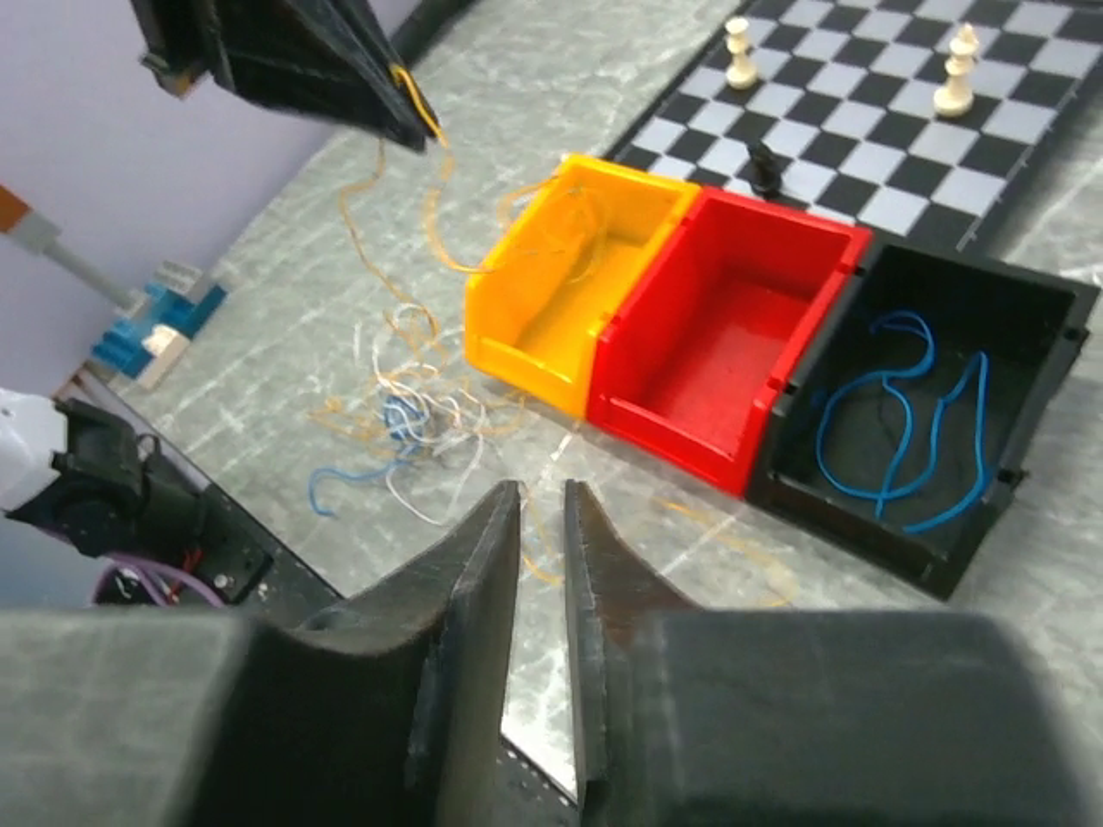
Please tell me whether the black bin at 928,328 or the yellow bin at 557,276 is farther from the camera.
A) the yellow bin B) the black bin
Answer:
A
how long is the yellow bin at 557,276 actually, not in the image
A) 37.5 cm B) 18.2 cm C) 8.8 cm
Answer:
B
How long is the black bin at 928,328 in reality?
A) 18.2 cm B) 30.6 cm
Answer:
A
